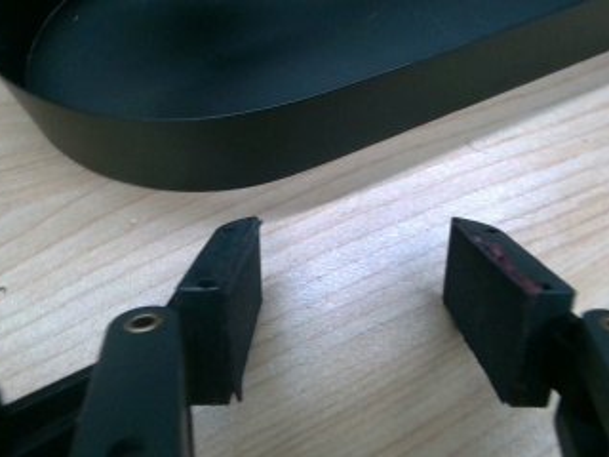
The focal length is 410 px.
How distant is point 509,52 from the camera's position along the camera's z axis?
127mm

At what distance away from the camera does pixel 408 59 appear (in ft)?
0.508

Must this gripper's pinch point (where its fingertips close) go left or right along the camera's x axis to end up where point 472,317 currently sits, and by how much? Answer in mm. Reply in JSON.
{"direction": "right", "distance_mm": 21}

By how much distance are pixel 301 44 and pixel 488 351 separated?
13.2 cm

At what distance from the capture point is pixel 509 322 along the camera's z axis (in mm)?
69

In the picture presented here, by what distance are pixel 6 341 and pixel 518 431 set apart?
0.410 ft

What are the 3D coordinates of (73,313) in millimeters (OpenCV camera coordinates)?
(-60, 22, 109)

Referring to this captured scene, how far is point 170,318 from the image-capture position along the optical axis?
6.4 cm

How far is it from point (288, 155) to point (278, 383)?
6.2 centimetres

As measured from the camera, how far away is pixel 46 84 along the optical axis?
0.153 m

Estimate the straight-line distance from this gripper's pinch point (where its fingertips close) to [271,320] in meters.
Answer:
0.027

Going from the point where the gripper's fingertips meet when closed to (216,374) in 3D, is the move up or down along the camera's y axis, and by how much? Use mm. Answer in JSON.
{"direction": "down", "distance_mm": 17}

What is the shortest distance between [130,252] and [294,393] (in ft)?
0.197

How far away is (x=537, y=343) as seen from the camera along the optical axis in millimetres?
66

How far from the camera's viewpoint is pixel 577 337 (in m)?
0.062

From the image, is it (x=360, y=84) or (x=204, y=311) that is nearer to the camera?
(x=204, y=311)

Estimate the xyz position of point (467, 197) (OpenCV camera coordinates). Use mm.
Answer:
(49, -10, 124)

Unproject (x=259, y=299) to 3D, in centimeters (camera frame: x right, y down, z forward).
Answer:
(-1.1, 1.8, 10.6)

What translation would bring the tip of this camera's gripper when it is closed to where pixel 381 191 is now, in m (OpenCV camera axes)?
(0.011, -0.019, 0.012)

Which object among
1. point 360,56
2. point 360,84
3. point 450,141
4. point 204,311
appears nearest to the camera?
point 204,311

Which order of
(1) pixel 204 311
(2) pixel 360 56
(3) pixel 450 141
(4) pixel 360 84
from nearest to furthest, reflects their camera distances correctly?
(1) pixel 204 311 < (4) pixel 360 84 < (3) pixel 450 141 < (2) pixel 360 56

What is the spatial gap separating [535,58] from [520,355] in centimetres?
11.3

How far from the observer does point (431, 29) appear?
0.537 feet

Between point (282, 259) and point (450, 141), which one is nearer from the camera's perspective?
point (282, 259)

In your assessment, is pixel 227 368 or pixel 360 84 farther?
pixel 360 84

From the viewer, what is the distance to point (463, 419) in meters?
0.092
